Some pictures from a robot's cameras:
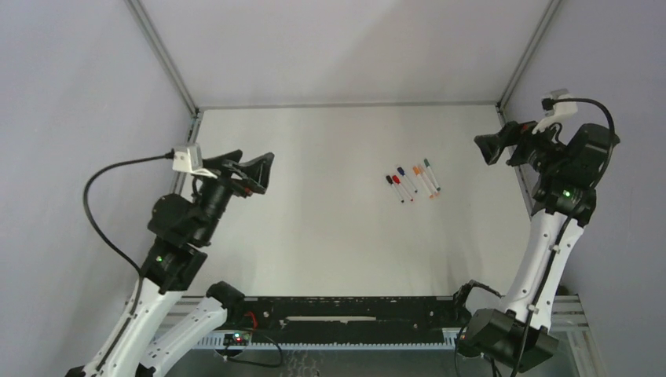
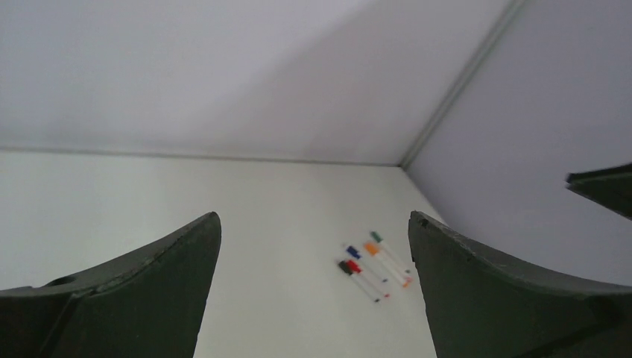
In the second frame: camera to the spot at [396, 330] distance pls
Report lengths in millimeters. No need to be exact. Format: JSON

{"answer_mm": 592}

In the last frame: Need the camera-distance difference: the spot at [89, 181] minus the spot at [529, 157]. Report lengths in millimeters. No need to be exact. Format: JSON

{"answer_mm": -222}

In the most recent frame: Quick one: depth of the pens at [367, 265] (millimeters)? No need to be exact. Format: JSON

{"answer_mm": 685}

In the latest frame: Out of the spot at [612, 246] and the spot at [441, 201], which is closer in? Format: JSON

{"answer": "spot at [612, 246]"}

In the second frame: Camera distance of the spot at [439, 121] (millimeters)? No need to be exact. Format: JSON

{"answer_mm": 999}

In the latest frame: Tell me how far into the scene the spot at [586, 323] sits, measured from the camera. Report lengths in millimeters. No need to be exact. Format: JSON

{"answer_mm": 53}

